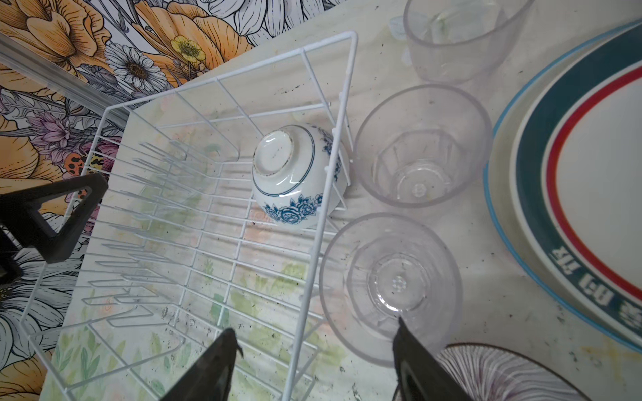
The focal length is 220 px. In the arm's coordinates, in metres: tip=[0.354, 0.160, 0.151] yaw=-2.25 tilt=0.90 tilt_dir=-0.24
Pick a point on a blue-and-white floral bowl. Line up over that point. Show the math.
Blue-and-white floral bowl: at (293, 151)
Going straight down, the gripper lands at: (382, 313)
Offset right in the picture ≈ -0.052 m
Offset up in the picture ≈ 0.134 m
Picture right, in the arm's axes = (cos(yaw), sin(yaw)) = (cos(-2.25), sin(-2.25)) = (-0.628, -0.778)
Picture up, in the arm's axes = (-sin(yaw), cos(yaw)) = (0.778, -0.628)
Move = offset right × picture right + offset up × picture up = -0.052 × (-0.628, -0.778) + 0.134 × (0.778, -0.628) = (0.137, -0.044) m
Target = tip + move = (0.354, 0.160) + (0.137, -0.044) = (0.491, 0.116) m
Distance to move = √(0.137² + (-0.044)²) = 0.144 m
Lined up before moving (within 0.02 m)? 0.144 ≥ 0.02, so no
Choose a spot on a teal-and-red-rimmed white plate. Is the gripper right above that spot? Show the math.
Teal-and-red-rimmed white plate: at (576, 162)
Going straight down, the gripper lands at: (382, 313)
Offset right in the picture ≈ 0.145 m
Offset up in the picture ≈ 0.095 m
Picture right, in the arm's axes = (cos(yaw), sin(yaw)) = (cos(-2.25), sin(-2.25)) = (-0.628, -0.778)
Picture up, in the arm's axes = (-sin(yaw), cos(yaw)) = (0.778, -0.628)
Move = offset right × picture right + offset up × picture up = 0.145 × (-0.628, -0.778) + 0.095 × (0.778, -0.628) = (-0.017, -0.172) m
Target = tip + move = (0.354, 0.160) + (-0.017, -0.172) = (0.337, -0.012) m
Distance to move = √((-0.017)² + (-0.172)²) = 0.173 m
Lined up (within 0.02 m)? 0.173 ≥ 0.02, so no
